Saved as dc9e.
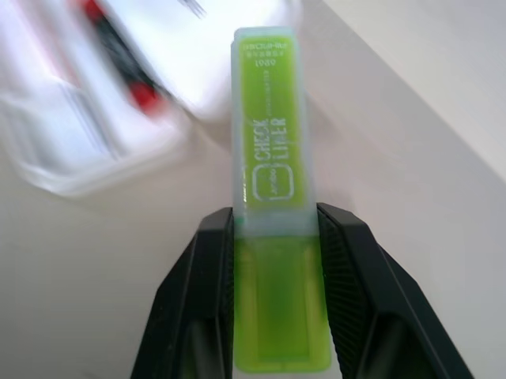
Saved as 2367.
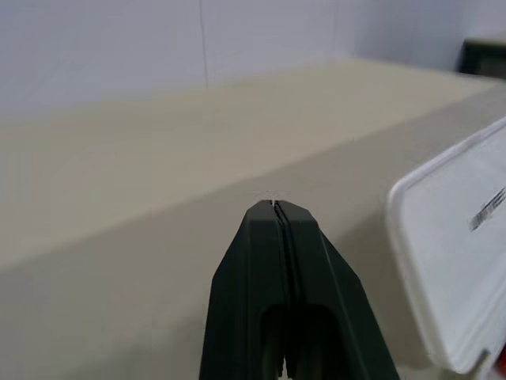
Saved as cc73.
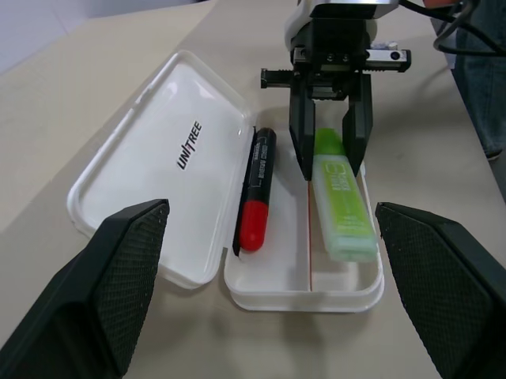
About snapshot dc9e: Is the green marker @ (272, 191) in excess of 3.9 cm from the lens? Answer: Yes
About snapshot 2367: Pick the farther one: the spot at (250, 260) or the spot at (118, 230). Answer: the spot at (118, 230)
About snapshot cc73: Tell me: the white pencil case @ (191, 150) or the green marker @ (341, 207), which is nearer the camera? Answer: Closer: the green marker
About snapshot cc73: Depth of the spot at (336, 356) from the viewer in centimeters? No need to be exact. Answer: Roughly 15 cm.
